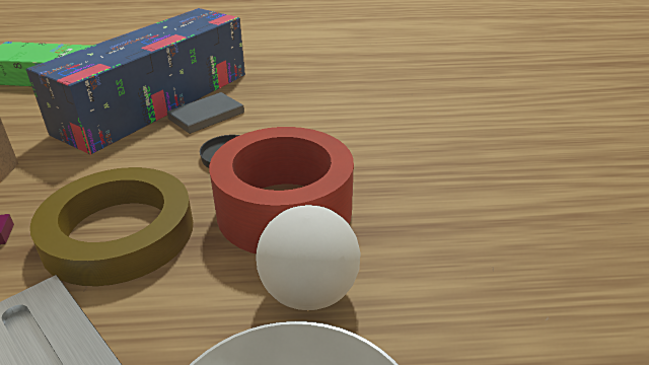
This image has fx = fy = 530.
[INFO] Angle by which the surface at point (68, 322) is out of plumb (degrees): 90
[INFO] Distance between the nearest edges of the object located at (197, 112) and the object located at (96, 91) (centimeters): 0.8
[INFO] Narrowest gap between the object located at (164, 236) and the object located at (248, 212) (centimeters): 1.9
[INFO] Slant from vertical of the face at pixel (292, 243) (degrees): 54
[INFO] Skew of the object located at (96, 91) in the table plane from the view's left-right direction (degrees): 56
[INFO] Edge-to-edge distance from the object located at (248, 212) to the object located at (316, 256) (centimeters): 0.5
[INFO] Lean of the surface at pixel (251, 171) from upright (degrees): 0
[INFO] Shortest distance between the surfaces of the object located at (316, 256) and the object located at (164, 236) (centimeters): 7.3
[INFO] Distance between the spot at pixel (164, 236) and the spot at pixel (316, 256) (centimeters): 12.6
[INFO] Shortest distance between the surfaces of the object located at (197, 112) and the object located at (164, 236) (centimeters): 9.9
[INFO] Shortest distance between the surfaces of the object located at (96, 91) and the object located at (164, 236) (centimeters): 7.4
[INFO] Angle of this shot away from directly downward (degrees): 55
